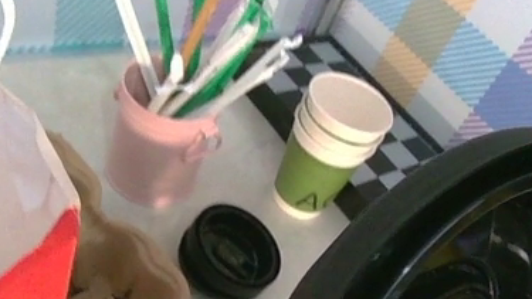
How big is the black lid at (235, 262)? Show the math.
Actual size ≈ 8.3 cm
Endpoints: (195, 222), (262, 289)
Size in the image = √((262 - 195)² + (289 - 222)²) = 95 px
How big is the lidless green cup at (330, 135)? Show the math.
Actual size ≈ 15.9 cm
Endpoints: (283, 208), (365, 82)
Size in the image = √((365 - 283)² + (208 - 82)²) = 150 px
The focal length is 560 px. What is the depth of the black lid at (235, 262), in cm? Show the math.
Depth = focal length · actual size / size in the image = 560 · 8.3 / 95 = 48.9 cm
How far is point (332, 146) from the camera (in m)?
0.527
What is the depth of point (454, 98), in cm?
79.2
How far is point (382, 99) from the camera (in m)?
0.562
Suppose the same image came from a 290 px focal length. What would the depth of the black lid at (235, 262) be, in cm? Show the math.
Depth = focal length · actual size / size in the image = 290 · 8.3 / 95 = 25.3 cm
